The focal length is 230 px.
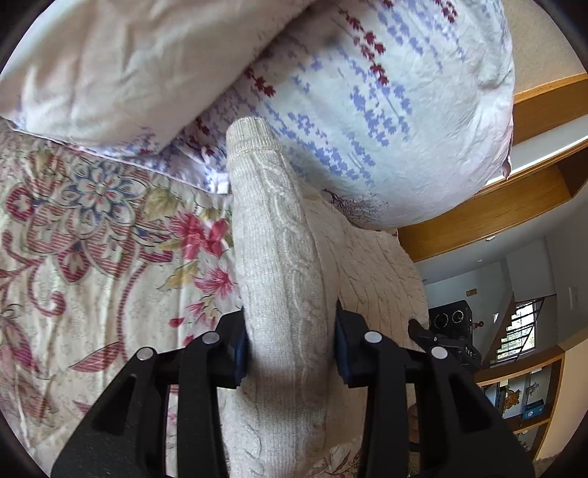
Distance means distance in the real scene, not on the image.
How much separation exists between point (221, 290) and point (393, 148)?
0.215 metres

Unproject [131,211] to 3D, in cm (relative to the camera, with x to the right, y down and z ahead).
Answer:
(-12.0, -2.1, 13.6)

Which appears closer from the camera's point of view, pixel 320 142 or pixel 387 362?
pixel 387 362

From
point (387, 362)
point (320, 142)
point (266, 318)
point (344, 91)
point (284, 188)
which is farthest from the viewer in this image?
point (320, 142)

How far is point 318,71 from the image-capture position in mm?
145

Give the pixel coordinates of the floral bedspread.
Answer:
(92, 239)

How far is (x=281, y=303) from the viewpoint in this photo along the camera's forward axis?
0.285 ft

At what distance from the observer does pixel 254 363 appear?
81mm

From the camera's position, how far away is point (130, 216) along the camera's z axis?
0.135 m

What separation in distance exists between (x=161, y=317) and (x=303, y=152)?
19.5 centimetres

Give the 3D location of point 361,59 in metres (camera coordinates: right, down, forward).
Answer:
(0.056, -0.145, 0.134)

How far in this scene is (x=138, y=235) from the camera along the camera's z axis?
0.448ft

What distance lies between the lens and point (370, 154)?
216mm

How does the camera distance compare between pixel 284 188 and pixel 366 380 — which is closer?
pixel 366 380

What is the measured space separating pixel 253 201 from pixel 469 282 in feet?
11.574

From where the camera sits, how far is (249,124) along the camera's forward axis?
117 millimetres

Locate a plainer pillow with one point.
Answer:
(129,63)

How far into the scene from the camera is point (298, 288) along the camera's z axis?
9.1cm

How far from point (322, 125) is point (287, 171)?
107 millimetres
